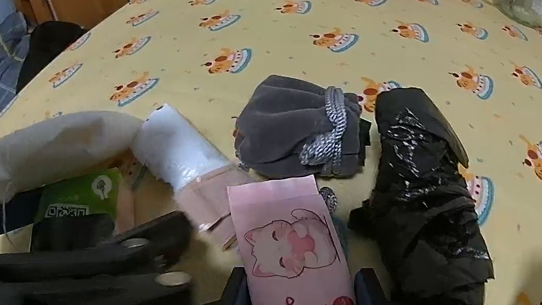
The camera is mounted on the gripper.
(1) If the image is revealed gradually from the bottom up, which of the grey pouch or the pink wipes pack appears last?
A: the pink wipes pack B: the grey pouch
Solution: B: the grey pouch
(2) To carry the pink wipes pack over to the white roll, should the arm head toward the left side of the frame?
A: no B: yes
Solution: B: yes
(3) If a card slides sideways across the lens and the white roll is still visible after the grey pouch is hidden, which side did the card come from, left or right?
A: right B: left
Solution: A: right
